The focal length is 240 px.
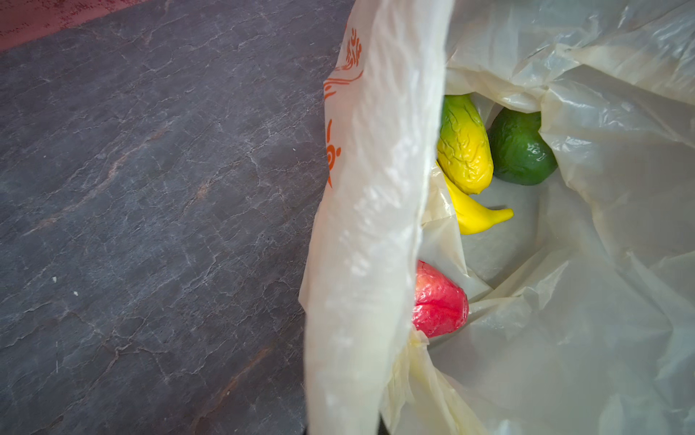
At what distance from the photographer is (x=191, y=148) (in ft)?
0.942

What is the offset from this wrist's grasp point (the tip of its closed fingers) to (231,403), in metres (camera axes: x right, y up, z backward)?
(-0.093, -0.093, -0.107)

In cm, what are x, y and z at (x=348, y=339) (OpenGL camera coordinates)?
(0.1, -2.8, -6.0)

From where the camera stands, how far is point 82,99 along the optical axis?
0.318m

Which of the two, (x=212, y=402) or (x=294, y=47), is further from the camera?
(x=294, y=47)

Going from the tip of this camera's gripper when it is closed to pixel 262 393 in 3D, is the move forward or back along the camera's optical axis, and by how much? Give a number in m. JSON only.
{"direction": "forward", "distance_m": 0.109}

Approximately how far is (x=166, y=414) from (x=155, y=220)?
16.7cm

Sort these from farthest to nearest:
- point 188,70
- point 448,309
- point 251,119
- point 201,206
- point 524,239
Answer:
1. point 188,70
2. point 251,119
3. point 201,206
4. point 524,239
5. point 448,309

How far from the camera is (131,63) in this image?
338mm

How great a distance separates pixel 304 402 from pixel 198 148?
0.271 metres

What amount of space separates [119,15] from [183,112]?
0.231m

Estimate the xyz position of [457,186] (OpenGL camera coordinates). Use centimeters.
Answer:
(10.5, 2.6, -22.7)

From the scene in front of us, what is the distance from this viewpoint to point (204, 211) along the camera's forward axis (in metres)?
0.259

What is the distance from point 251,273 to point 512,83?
9.99 inches

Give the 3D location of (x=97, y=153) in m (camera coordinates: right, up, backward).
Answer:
(-0.293, 0.069, -0.289)

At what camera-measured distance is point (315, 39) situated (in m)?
0.341

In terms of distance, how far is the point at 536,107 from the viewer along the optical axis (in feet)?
0.573

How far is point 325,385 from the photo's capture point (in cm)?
6.0

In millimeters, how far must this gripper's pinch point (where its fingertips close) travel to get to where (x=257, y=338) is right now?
153

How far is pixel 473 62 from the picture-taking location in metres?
0.173

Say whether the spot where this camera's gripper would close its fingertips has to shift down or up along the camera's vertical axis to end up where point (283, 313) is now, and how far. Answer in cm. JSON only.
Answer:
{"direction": "down", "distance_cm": 3.2}

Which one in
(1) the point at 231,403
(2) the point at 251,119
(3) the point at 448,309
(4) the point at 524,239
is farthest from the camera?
(2) the point at 251,119

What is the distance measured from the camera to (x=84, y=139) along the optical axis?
297mm

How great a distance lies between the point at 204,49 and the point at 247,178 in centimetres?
21.1

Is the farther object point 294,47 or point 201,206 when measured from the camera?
point 294,47

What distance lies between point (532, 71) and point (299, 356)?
26.3 centimetres

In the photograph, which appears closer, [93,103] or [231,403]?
[231,403]
